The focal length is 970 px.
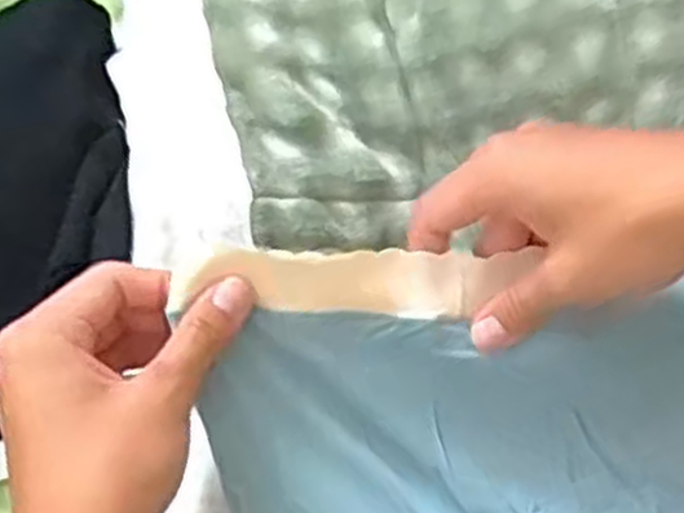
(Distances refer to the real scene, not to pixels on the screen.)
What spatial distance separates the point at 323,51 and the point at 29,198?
230mm

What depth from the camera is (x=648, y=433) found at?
1.573ft

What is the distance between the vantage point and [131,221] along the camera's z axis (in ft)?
1.954

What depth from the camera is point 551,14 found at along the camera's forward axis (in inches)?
21.25

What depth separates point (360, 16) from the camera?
1.923ft

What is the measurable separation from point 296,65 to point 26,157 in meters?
0.216

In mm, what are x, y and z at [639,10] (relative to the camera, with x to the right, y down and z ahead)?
(163, -133, 528)

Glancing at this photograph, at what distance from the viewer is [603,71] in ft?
1.744

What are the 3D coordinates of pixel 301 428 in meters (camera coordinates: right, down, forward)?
(-0.018, 0.080, 0.453)

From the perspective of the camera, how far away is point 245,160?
548mm

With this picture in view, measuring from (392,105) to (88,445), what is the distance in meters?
0.282

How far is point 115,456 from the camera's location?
1.253ft

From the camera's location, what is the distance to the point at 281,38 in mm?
584

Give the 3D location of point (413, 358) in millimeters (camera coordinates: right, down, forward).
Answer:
(35, 50, 474)

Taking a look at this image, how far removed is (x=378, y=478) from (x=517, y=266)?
121 mm

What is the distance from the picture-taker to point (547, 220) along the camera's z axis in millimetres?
392

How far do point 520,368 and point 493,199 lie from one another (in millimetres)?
118
